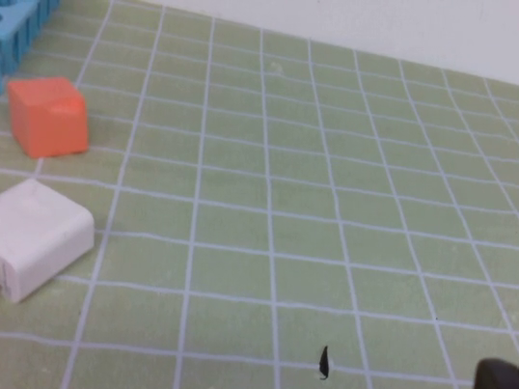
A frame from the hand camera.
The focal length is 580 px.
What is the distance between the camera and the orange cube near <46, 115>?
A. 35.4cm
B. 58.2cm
A. 35.4cm
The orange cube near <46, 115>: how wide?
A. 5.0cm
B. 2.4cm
A. 5.0cm
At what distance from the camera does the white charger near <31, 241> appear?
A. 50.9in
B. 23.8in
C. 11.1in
C. 11.1in
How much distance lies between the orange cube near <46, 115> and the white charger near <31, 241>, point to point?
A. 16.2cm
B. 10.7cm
B. 10.7cm
